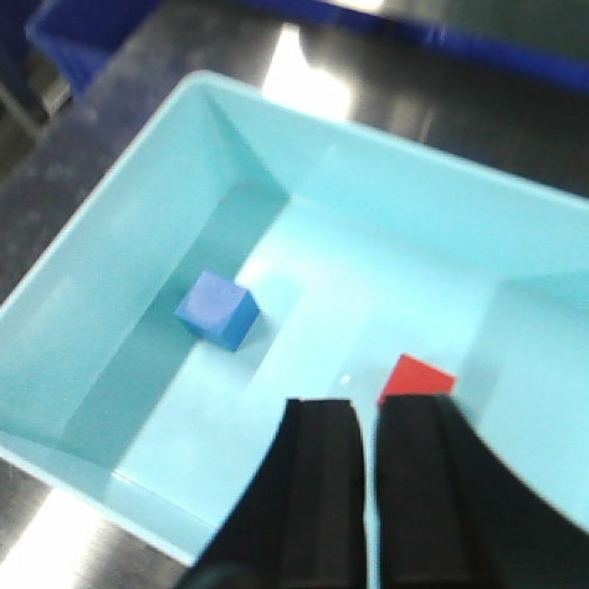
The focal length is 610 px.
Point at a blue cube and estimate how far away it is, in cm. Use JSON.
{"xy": [218, 310], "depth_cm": 37.3}
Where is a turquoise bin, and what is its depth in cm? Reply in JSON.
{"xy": [378, 246], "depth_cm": 43.1}
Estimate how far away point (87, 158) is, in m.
0.483
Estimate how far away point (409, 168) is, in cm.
36.2
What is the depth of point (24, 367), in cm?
33.4
